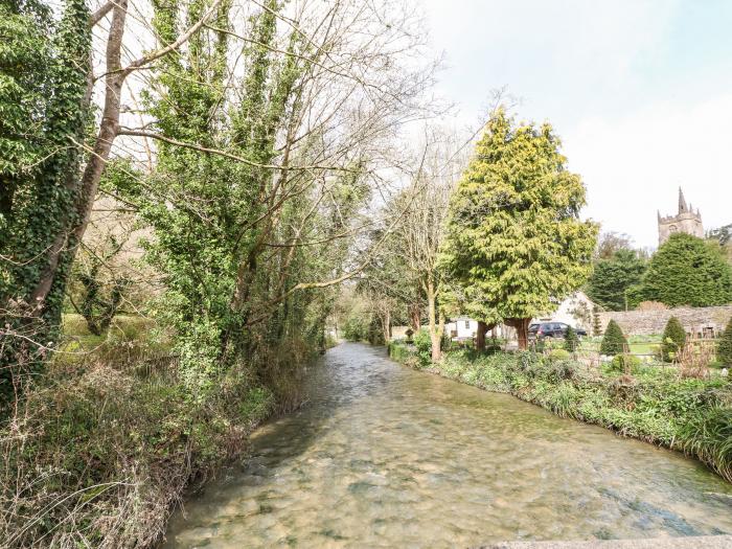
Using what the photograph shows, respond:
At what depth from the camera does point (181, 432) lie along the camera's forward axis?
6.69m

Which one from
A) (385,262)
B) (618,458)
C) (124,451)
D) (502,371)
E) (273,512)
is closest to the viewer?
(124,451)

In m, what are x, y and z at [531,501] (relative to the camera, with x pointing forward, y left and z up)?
(6.47, -2.86, -3.91)

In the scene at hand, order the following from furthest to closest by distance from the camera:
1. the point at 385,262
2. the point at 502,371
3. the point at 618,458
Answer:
the point at 385,262
the point at 502,371
the point at 618,458

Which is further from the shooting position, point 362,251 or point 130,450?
point 362,251

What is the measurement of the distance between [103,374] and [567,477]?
8431 mm

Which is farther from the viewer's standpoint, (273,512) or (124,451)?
(273,512)

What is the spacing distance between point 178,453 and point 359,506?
3.26 metres

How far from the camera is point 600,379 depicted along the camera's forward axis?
36.6 feet

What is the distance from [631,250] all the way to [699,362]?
4793cm

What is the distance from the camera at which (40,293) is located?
19.0ft

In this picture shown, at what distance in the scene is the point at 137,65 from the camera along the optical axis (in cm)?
654

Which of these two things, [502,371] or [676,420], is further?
[502,371]

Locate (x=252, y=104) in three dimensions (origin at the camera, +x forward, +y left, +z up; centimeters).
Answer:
(1011, 306, 460)

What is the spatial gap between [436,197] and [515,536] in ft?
55.7

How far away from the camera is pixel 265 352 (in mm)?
12109

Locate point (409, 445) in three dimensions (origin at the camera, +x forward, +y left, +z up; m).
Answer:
(9.50, -1.10, -4.34)

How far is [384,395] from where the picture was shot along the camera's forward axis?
15.9 meters

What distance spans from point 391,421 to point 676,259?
4234 cm

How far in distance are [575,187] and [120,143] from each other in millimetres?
17269

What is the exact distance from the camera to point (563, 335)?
101 feet

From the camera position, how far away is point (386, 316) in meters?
39.5

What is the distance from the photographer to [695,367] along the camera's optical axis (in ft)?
32.8
